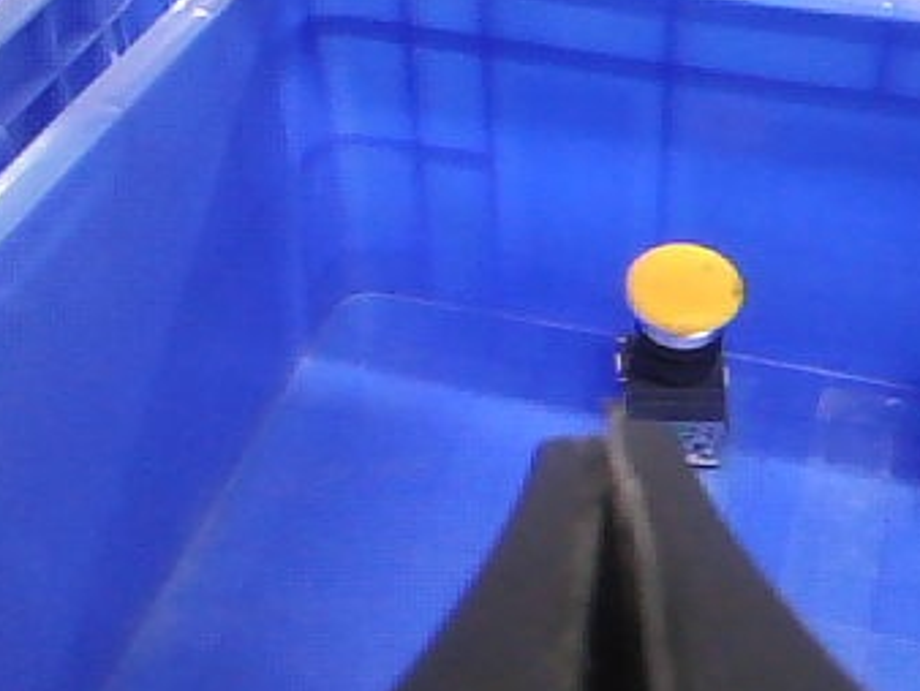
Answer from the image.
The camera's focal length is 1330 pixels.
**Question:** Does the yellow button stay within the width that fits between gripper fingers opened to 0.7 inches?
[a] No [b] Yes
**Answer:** a

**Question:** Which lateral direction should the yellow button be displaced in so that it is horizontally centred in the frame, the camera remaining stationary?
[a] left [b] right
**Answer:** a

